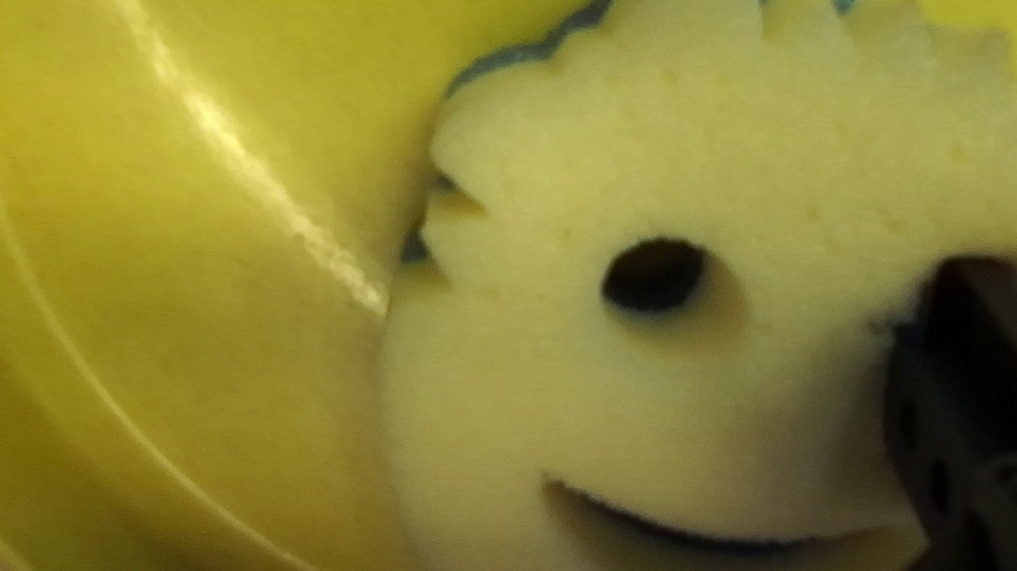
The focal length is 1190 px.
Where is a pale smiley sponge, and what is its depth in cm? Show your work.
Pixel: (724, 163)
Edge pixels: (431, 147), (879, 433)
Apparent size = √((879 - 431)² + (433 - 147)²) = 532 px
Real size ≈ 6.8 cm
Depth = focal length × real size / apparent size = 1190 × 6.8 / 532 = 15.2 cm
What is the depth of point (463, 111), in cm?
14.3
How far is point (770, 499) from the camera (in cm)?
16.0
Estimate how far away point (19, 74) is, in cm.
17.0
